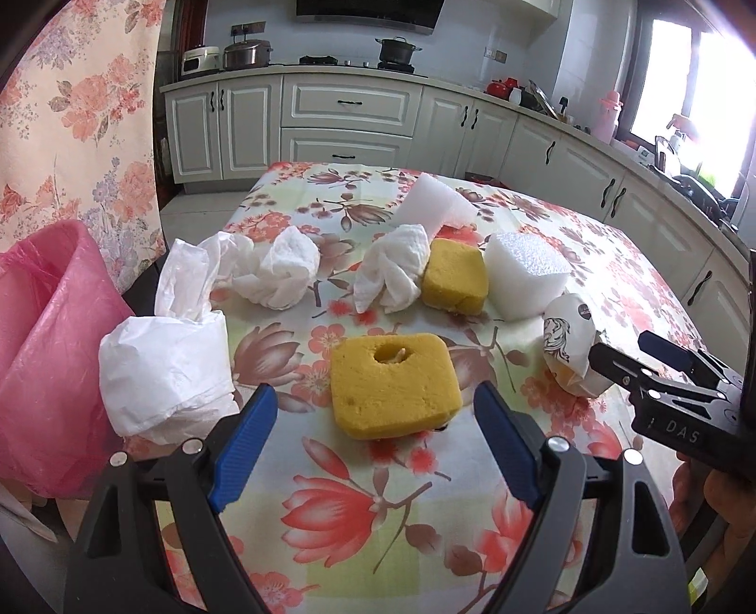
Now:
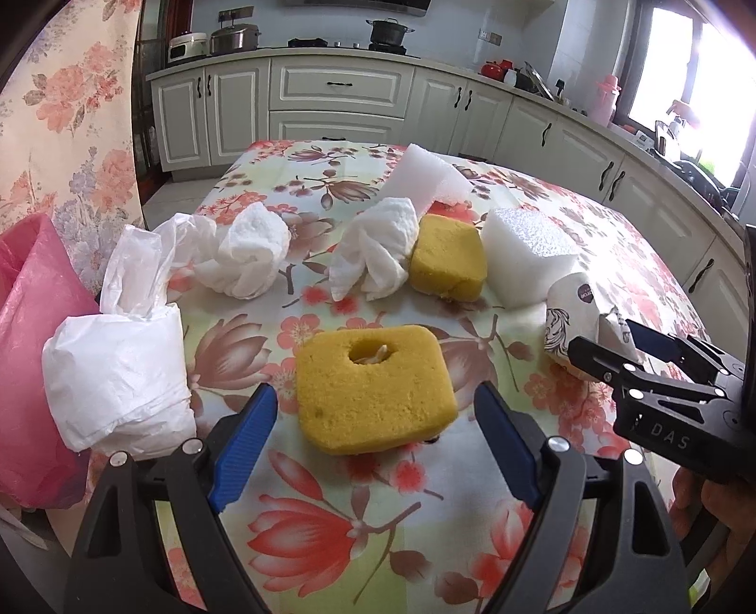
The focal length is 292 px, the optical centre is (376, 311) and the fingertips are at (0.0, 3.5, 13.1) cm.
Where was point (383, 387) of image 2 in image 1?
[403, 382]
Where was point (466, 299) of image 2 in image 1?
[470, 312]
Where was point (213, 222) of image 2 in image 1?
[250, 240]
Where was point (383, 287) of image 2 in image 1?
[399, 302]
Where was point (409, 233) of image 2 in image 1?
[422, 255]
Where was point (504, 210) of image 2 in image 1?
[504, 234]
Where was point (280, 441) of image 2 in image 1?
[312, 429]
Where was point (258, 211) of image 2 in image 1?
[294, 233]
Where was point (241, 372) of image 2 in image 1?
[277, 372]
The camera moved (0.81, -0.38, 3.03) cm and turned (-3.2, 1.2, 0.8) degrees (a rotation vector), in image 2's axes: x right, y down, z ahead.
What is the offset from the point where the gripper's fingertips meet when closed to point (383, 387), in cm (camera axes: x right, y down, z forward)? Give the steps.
Same point in image 1: (403, 382)
Lens distortion: small
Corrected for the turn = (403, 382) rotated by (3.2, -1.2, -0.8) degrees = (397, 364)
Disparity in y = 364 − 387 = -23 px
Pixels from centre = 364 − 311 = 53 px
Depth = (focal length × move down − pixels from centre × move ahead) / disparity = (292 × (-0.38) − 53 × 3.03) / (-23) = (-110.96 − 160.59) / (-23) = -271.55 / (-23) = 11.8 cm
Right of the camera = (x − centre x) × depth / focal length = (383 − 376) × 11.8 / 292 = 0.3 cm
Down from the camera = (y − centre y) × depth / focal length = (387 − 311) × 11.8 / 292 = 3.1 cm
From the fingertips = (right, down, depth) − fingertips = (0.3, 3.1, 11.8) − (0.0, 3.5, 13.1) = (0.3, -0.4, -1.3) cm
Between the fingers? yes
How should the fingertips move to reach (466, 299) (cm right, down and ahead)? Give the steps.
Same point in image 1: (470, 312)
Lens distortion: small
Corrected for the turn = (470, 312) rotated by (3.2, -1.2, -0.8) degrees = (463, 294)
Disparity in y = 294 − 299 = -5 px, too small to triangulate
Estimated depth ≈ 19.1 cm
Right of the camera ≈ 6.1 cm
Down from the camera ≈ -0.8 cm
From the fingertips = (right, down, depth) − fingertips = (6.1, -0.8, 19.1) − (0.0, 3.5, 13.1) = (6.1, -4.3, 6.0) cm
Between the fingers? no
